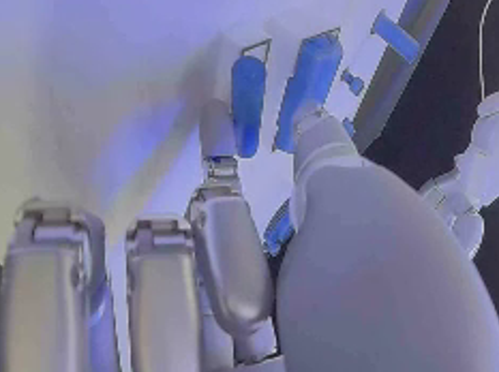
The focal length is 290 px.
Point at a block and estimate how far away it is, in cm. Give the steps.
Location: (307, 88)
Edge pixels: (287, 83), (326, 96)
Size in the image = √((326 - 287)² + (96 - 83)²) = 41 px
Physical size ≈ 2.3 cm
Depth = focal length × physical size / size in the image = 290 × 2.3 / 41 = 16.3 cm
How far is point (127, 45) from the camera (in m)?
0.084
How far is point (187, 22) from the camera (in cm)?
9.8
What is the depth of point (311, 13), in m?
0.157
